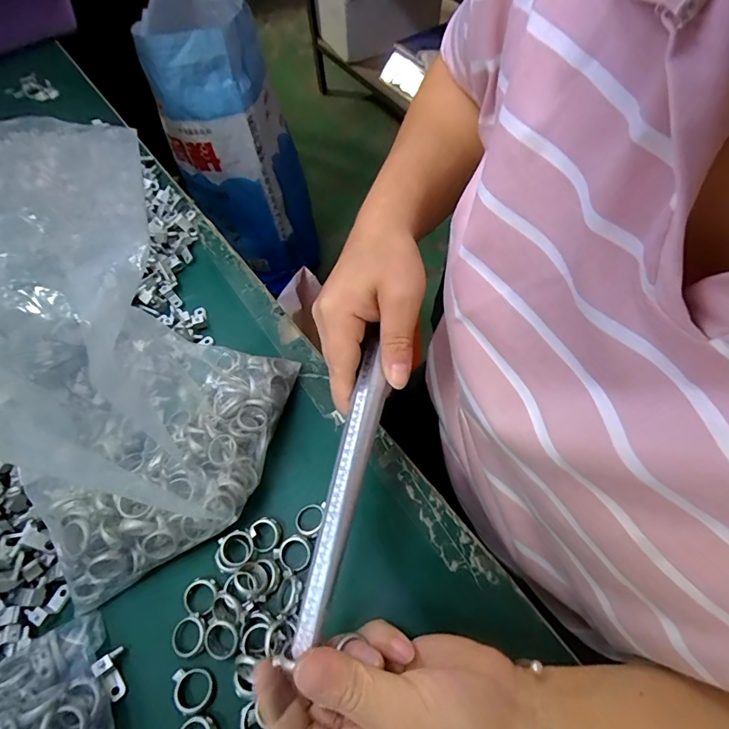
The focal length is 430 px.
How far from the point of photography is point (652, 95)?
0.453 ft

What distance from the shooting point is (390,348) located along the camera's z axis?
271 mm

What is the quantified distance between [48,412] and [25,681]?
16.3 centimetres

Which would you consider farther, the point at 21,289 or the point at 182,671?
the point at 21,289

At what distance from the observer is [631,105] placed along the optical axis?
147mm

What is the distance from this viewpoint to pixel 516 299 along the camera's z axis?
21.9 centimetres

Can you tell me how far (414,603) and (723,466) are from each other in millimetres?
188

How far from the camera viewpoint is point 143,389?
1.121 feet

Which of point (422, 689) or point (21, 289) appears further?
point (21, 289)

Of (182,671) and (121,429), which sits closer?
(182,671)

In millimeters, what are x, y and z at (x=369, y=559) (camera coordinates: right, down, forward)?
(3, 126, 281)

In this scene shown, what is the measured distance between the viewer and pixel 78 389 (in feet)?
1.055

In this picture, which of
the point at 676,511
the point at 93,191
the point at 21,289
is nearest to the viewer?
the point at 676,511

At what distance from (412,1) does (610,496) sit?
5.018 ft

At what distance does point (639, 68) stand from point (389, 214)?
15.4cm

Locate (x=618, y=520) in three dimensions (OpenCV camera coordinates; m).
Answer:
(0.108, 0.066, 0.185)

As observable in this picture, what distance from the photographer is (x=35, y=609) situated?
27.1 cm

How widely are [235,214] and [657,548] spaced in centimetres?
105.4

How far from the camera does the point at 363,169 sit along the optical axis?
1551 mm

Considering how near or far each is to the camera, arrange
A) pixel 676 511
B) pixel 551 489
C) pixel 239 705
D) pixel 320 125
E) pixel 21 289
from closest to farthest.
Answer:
1. pixel 676 511
2. pixel 551 489
3. pixel 239 705
4. pixel 21 289
5. pixel 320 125

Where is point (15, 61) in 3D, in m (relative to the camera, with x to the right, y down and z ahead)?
(-0.448, -0.389, 0.559)

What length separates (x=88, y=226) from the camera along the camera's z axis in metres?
0.371

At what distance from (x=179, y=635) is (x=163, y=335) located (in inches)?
8.65
